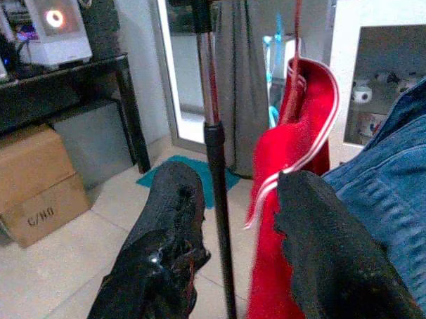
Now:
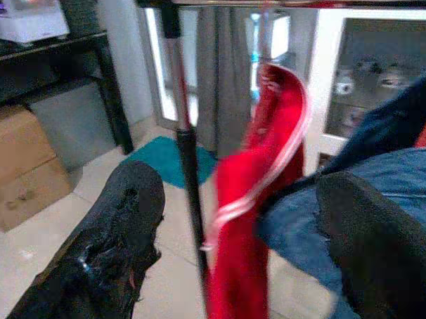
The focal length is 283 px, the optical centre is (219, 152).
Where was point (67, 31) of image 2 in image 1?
[90, 55]
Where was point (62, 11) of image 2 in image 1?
[86, 36]
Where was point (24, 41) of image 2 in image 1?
[51, 63]
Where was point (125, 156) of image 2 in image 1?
[141, 174]
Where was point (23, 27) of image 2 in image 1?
[51, 51]
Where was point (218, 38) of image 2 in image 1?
[235, 57]
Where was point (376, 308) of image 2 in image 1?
on the gripper
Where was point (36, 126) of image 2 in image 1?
[58, 143]
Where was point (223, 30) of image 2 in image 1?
[240, 49]
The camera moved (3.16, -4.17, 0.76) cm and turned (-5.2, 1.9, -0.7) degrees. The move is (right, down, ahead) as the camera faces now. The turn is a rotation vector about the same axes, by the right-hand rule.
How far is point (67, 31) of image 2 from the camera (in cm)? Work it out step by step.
In image 1: (90, 55)
Lens distortion: small
Without the rotation = (90, 55) rotated by (5.2, -1.9, 0.7) degrees = (75, 22)
Parallax in y = 22 - 31 = -9 px, too small to triangulate
Depth ≈ 109.7 cm
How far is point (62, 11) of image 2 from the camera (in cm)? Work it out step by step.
In image 1: (86, 36)
Lens distortion: small
Without the rotation = (86, 36) rotated by (5.2, -1.9, 0.7) degrees = (70, 1)
Parallax in y = 1 - 11 = -10 px
Pixels from centre = 1 - 152 = -151 px
Depth = (focal length * move down - pixels from centre * move ahead) / parallax = (283 * (-4.17) - (-151) * 0.76) / (-10) = (-1180.11 - (-114.76)) / (-10) = -1065.35 / (-10) = 106.5 cm
